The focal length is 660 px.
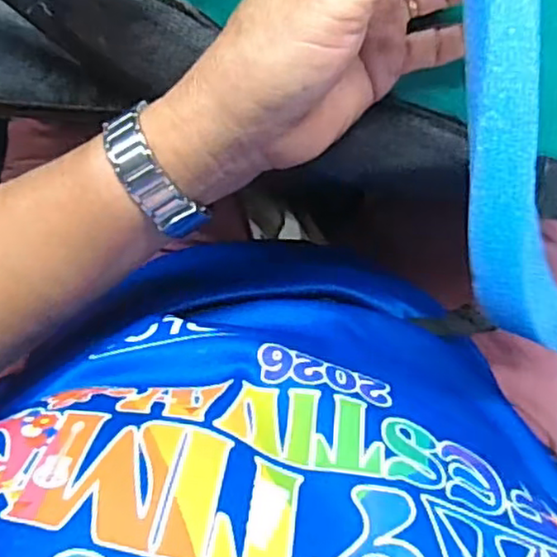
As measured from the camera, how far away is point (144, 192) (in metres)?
0.246

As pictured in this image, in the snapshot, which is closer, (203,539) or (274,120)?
(203,539)

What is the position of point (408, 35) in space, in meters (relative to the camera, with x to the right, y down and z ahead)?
(0.054, -0.102, 0.270)

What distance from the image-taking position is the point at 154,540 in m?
0.186

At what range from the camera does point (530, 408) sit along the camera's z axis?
47.7 cm

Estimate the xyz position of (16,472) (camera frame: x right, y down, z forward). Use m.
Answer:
(-0.078, 0.057, 0.197)

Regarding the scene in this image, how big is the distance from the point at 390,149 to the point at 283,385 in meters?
0.123

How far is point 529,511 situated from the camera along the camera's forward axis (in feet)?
0.762

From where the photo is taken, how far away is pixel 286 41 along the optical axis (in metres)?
0.213

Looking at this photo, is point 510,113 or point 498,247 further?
point 498,247

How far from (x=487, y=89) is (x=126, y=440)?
163 millimetres

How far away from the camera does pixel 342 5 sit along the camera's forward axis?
0.209 meters

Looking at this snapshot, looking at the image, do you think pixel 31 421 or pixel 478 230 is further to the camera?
pixel 478 230

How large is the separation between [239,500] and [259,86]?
13.1 cm

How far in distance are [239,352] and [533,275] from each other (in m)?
0.113

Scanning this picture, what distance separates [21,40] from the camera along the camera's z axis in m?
0.292

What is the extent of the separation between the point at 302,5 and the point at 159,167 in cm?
7.8

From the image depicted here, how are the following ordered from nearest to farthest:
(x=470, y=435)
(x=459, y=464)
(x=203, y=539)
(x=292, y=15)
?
(x=203, y=539), (x=292, y=15), (x=459, y=464), (x=470, y=435)

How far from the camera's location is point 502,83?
0.222m

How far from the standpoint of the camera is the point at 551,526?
0.763 feet

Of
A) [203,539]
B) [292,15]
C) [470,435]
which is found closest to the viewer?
[203,539]

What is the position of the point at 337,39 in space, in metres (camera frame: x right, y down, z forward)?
(0.020, -0.080, 0.215)

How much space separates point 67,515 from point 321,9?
0.171 m
